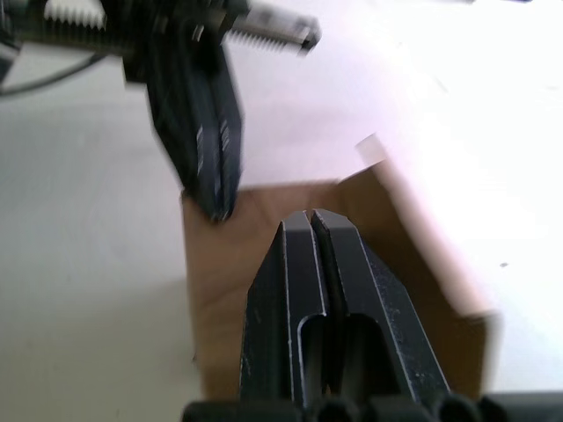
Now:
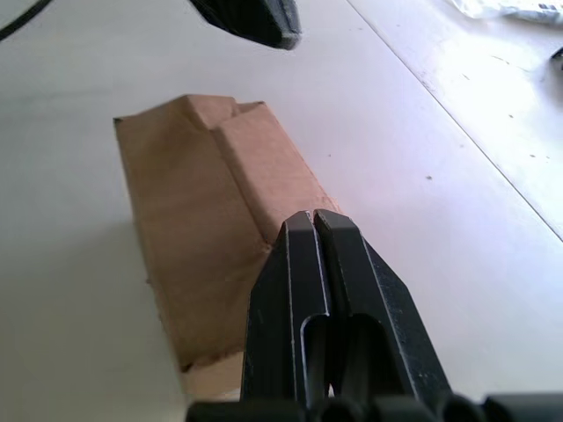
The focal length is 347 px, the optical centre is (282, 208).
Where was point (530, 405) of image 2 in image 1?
on the gripper
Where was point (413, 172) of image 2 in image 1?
[488, 256]
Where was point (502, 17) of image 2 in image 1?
out of view
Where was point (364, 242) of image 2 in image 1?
on the gripper
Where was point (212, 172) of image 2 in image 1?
hidden
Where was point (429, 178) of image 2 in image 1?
[507, 264]
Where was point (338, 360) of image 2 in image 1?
on the gripper
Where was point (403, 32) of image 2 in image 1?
[478, 93]
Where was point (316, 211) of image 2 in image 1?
on the gripper
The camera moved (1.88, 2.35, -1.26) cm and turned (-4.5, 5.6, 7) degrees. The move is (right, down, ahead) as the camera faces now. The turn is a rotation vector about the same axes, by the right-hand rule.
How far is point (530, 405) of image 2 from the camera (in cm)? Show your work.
In image 1: it moves with the camera, so can't triangulate
Depth ≈ 4.8 cm
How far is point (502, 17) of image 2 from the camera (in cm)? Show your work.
In image 1: out of view, so can't triangulate
Depth ≈ 42.3 cm
